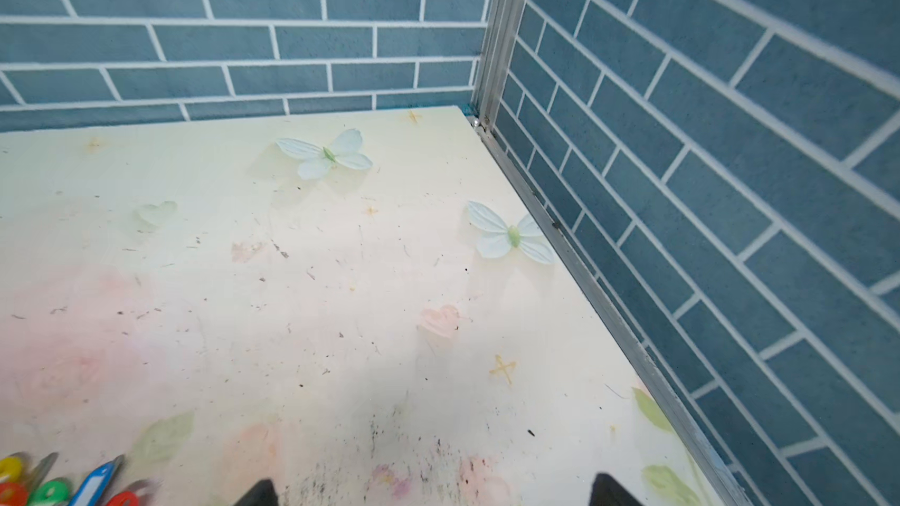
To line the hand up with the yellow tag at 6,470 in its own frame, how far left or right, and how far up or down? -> 10 inches left and 4 inches down
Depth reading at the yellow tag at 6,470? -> approx. 8 inches
